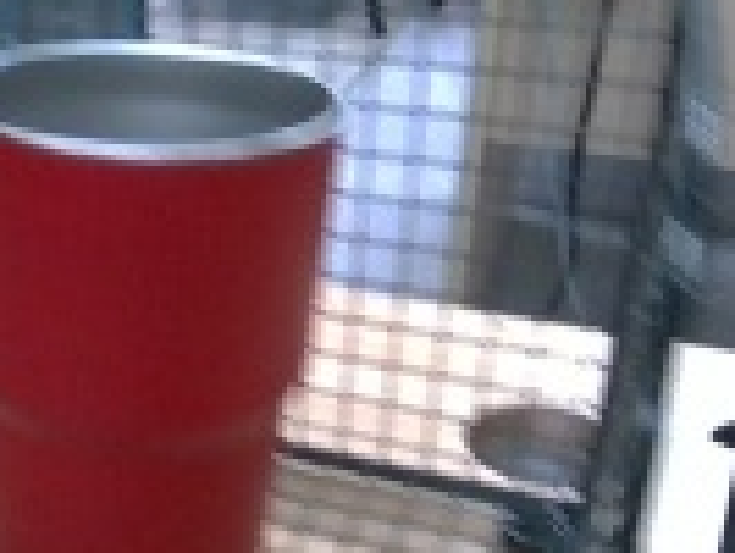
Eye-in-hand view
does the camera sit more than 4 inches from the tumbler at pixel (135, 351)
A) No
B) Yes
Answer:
B) Yes
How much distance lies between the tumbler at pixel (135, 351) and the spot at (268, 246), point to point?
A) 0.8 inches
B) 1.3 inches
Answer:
B) 1.3 inches
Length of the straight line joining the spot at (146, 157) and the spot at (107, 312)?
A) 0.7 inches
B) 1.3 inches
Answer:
B) 1.3 inches
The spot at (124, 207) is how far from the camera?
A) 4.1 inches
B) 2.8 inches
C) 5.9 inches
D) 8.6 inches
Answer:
D) 8.6 inches
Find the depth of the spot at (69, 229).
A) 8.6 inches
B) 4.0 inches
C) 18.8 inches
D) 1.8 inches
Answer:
A) 8.6 inches
